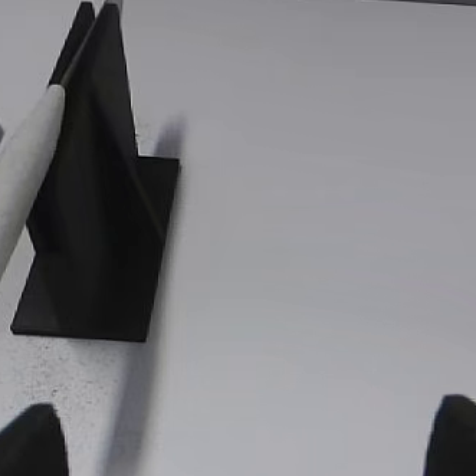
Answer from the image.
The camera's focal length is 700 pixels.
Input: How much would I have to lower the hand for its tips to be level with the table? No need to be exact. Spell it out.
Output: Twenty-two centimetres.
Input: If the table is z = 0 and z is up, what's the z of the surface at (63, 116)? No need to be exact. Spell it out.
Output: Twelve centimetres.
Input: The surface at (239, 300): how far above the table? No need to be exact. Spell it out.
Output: Zero centimetres.
